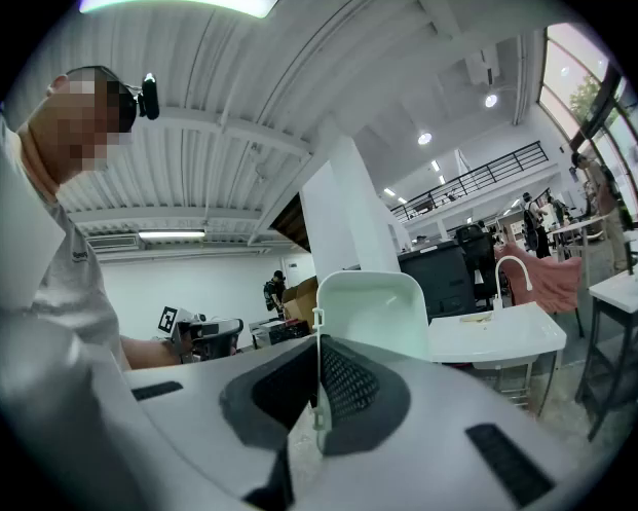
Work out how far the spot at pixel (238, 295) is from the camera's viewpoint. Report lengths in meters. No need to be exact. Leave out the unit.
3.52
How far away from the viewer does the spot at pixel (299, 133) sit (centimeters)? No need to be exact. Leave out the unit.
146
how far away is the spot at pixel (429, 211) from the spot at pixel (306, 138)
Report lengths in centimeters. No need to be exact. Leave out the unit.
529
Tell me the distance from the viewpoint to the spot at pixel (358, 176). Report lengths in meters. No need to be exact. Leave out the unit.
1.15
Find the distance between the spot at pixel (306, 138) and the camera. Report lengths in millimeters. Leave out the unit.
1567
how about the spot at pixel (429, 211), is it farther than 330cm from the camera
yes
